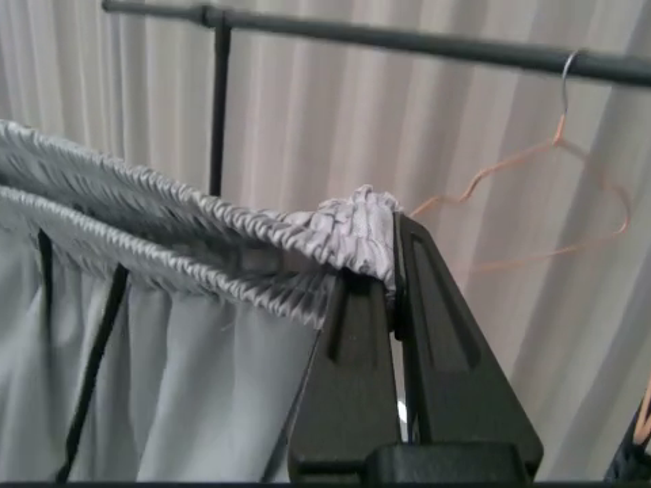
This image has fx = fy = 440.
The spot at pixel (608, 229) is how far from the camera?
96.7 cm

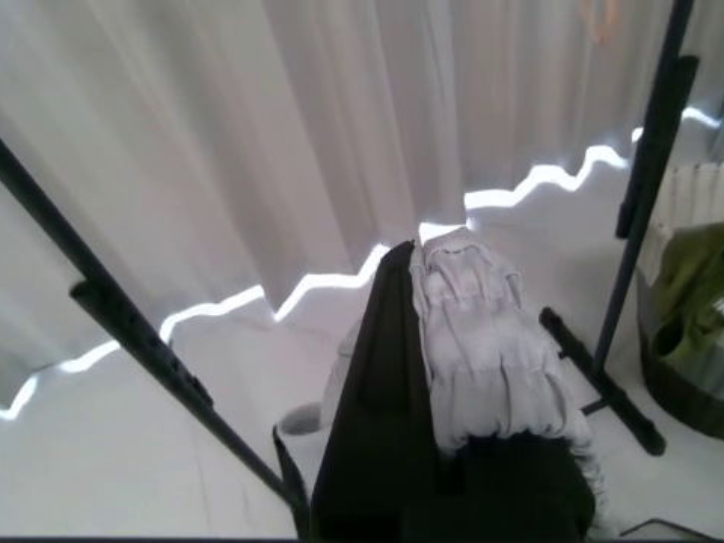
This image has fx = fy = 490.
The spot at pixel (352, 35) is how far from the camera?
107.5 cm

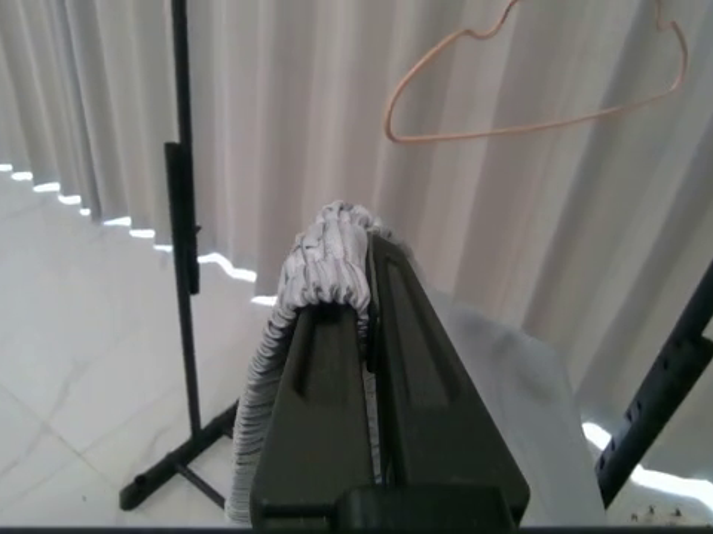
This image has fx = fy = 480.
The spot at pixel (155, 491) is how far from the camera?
104.3 cm

